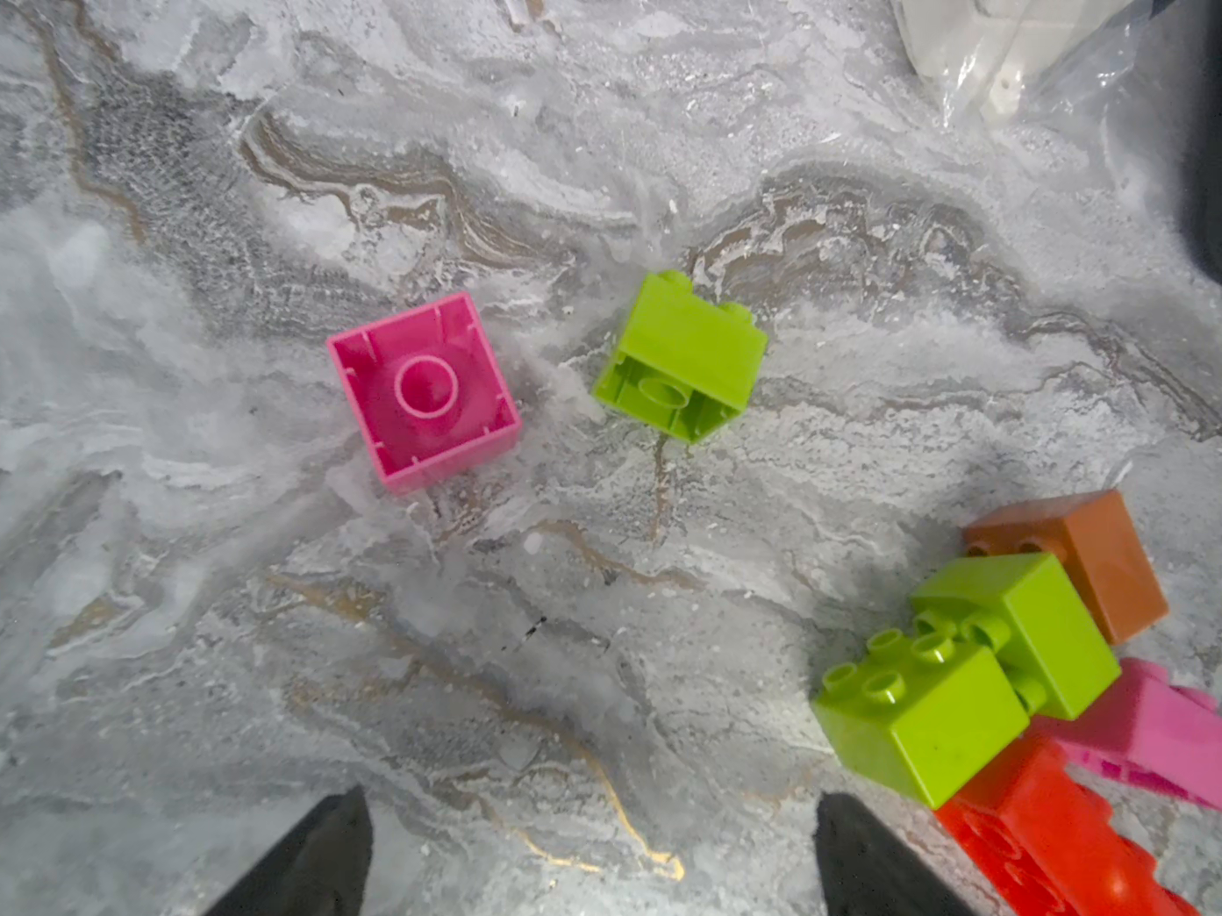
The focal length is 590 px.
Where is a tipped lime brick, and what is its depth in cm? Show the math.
Pixel: (679, 361)
Endpoints: (622, 330), (752, 391)
Span in the image = √((752 - 622)² + (391 - 330)²) = 144 px
True span ≈ 3.2 cm
Depth = focal length × true span / span in the image = 590 × 3.2 / 144 = 13.1 cm
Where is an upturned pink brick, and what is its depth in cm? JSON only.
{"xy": [423, 391], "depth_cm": 13.1}
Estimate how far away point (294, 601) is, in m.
0.136
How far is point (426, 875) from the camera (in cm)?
13.3
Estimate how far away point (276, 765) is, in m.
0.131
